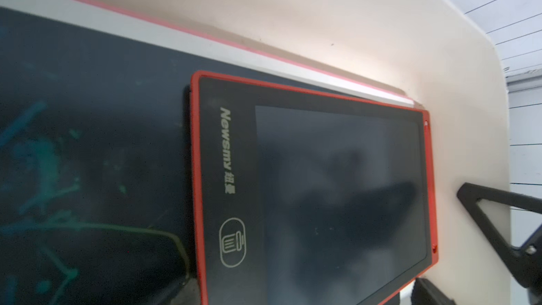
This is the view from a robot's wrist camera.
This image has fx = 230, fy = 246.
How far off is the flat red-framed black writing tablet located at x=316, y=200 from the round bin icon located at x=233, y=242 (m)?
0.053 m.
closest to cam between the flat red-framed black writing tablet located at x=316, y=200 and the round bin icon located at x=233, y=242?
The round bin icon.
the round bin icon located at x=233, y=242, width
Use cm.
1.2 cm.
